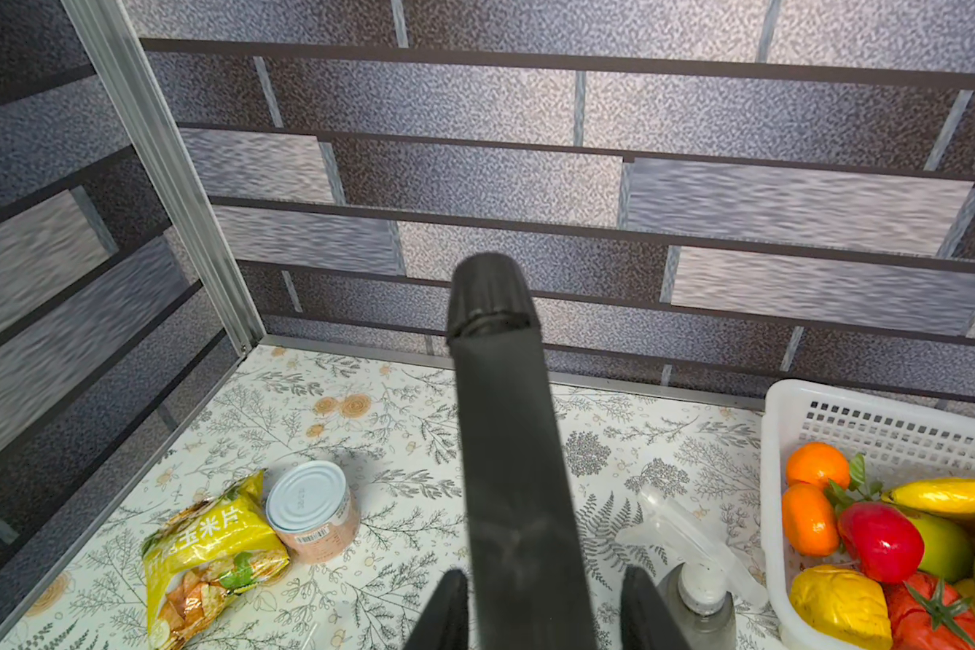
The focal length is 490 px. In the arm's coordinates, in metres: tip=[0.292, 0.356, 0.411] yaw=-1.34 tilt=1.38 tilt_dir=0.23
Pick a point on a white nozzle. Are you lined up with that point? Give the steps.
White nozzle: at (682, 543)
Spot straight below the gripper: (542, 597)
Offset right in the picture ≈ 0.088 m
Offset up in the picture ≈ 0.124 m
Picture right, in the arm's axes = (cos(yaw), sin(yaw)) = (cos(-1.34), sin(-1.34)) = (0.229, -0.973)
Picture up, in the arm's axes = (-sin(yaw), cos(yaw)) = (0.973, 0.229)
Move = offset right × picture right + offset up × picture up = 0.088 × (0.229, -0.973) + 0.124 × (0.973, 0.229) = (0.141, -0.057) m
Goal = tip + move = (0.292, 0.356) + (0.141, -0.057) = (0.433, 0.299) m
Distance to move = √(0.141² + (-0.057)²) = 0.152 m
Lined up (within 0.02 m)? 0.152 ≥ 0.02, so no
